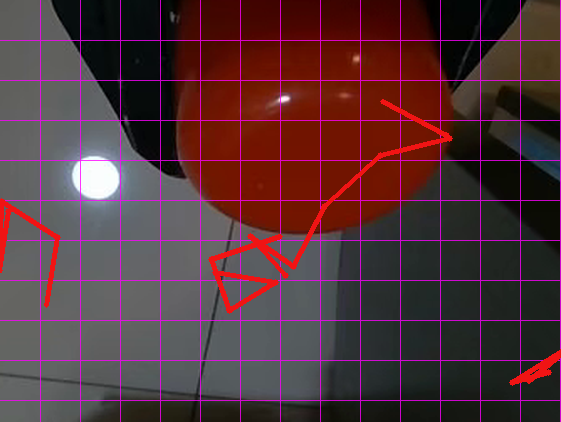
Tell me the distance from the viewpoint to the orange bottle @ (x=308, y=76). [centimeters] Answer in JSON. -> {"estimate_cm": 6.0}
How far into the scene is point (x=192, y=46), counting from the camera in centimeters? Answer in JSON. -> {"estimate_cm": 6.4}
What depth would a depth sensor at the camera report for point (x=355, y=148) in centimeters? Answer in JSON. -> {"estimate_cm": 6.4}
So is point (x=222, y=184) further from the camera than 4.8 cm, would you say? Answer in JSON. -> {"estimate": true}
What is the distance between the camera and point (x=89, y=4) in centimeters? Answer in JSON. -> {"estimate_cm": 6.9}
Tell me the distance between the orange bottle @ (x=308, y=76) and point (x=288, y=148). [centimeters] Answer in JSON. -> {"estimate_cm": 0.7}
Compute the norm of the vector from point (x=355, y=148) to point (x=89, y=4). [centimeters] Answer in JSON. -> {"estimate_cm": 3.2}
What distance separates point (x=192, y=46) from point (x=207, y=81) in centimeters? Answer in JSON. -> {"estimate_cm": 0.5}
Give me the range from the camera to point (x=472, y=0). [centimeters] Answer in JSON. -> {"estimate_cm": 7.5}
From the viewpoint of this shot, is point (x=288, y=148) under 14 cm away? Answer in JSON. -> {"estimate": true}
